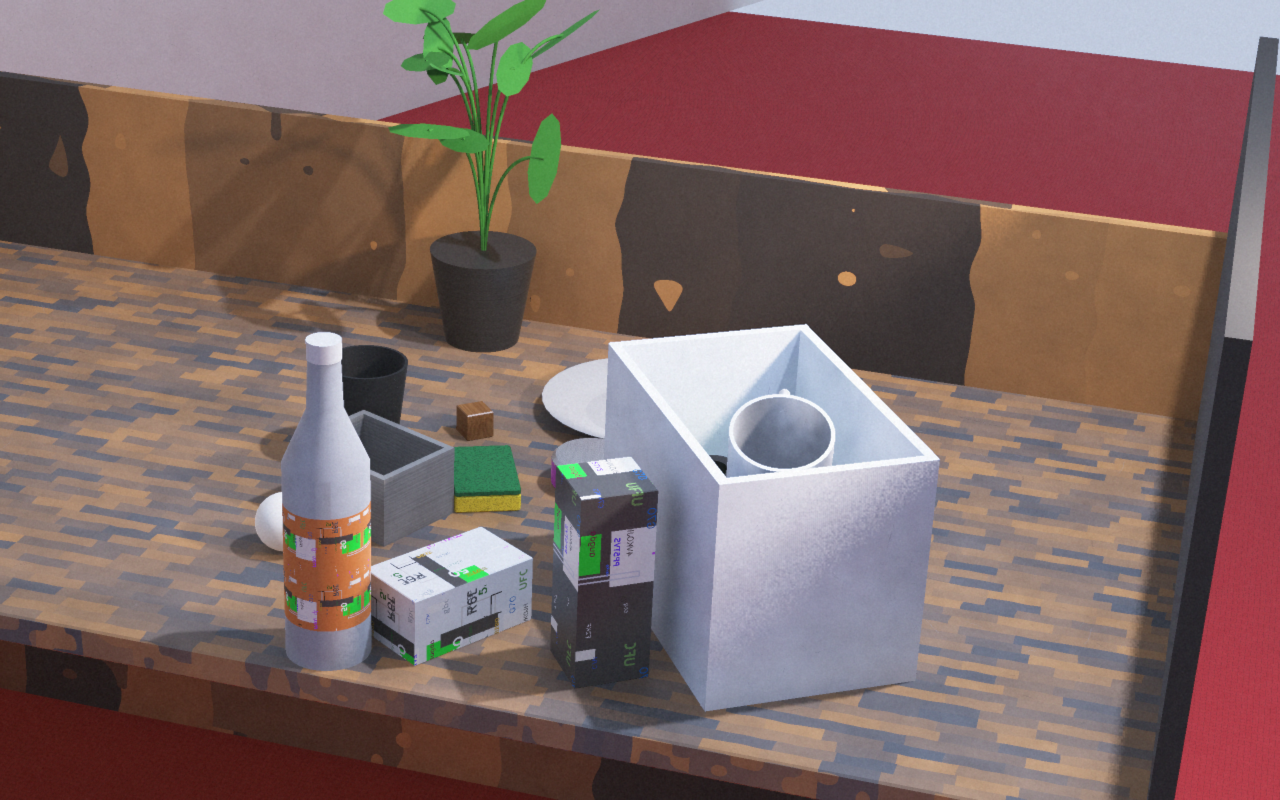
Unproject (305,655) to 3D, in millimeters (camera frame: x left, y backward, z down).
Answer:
(294, -1994, 224)

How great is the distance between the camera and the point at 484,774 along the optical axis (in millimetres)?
3023

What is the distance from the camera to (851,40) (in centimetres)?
642.0

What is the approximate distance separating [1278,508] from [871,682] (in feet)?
6.77

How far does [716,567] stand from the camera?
190.6 cm

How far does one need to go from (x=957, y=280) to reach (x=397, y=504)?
0.73 metres

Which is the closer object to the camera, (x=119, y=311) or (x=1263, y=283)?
(x=119, y=311)

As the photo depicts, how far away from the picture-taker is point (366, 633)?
2.01m

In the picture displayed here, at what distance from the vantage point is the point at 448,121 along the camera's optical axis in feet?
18.36

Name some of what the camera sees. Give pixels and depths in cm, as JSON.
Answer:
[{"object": "bottle", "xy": [326, 523], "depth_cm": 193.6}]

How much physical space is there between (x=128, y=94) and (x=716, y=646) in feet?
4.00

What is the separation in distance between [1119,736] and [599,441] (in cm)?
65.6

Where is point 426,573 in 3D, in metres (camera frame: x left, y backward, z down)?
(0.191, -2.029, 0.155)

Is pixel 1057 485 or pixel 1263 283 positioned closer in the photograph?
pixel 1057 485

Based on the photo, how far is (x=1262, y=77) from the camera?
7.376ft

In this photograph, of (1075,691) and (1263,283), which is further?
(1263,283)

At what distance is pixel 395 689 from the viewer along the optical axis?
197.6cm

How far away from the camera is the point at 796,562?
1930 millimetres
